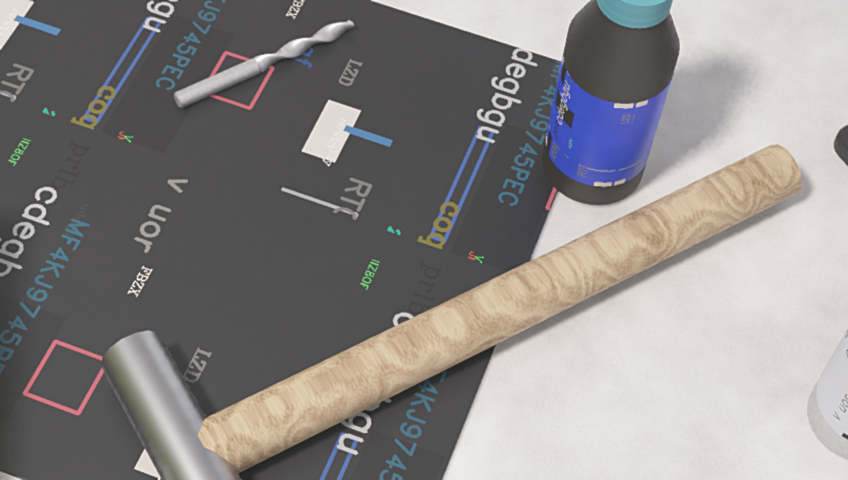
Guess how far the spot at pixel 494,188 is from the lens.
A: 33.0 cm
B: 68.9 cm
B
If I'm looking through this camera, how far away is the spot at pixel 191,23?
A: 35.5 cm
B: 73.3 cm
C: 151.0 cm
B
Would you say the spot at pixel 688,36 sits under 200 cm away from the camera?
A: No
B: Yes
B
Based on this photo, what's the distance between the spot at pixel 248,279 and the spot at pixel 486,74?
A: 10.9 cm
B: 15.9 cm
B
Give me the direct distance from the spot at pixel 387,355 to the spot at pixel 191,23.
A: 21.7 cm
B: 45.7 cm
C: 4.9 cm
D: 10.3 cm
A
